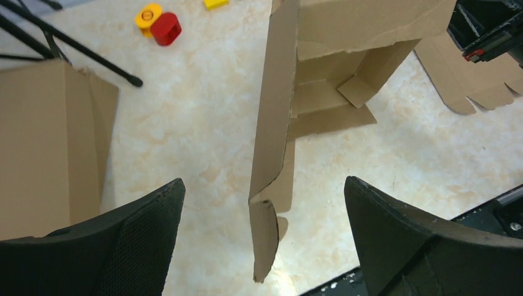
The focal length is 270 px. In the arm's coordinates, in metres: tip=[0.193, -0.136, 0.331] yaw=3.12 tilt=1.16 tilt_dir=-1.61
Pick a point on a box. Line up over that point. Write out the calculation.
Box: pixel (58, 101)
Spot straight below the gripper: (261, 213)
Gap right in the image ≈ -0.286 m
Gap up in the image ≈ 0.146 m
Image right, in the arm's axes = (cos(yaw), sin(yaw)) = (cos(3.12), sin(3.12)) = (-1.000, 0.022)
Image up, in the arm's axes = (-sin(yaw), cos(yaw)) = (-0.022, -1.000)
Move = gap right * image right + gap up * image up = -0.286 * (-1.000, 0.022) + 0.146 * (-0.022, -1.000) = (0.283, -0.152) m
New position = tip + move = (0.193, -0.136) + (0.283, -0.152) = (0.476, -0.288) m
Distance to move = sqrt(0.283^2 + (-0.152)^2) = 0.321 m
Lined up before the move (within 0.02 m)? 0.321 >= 0.02, so no
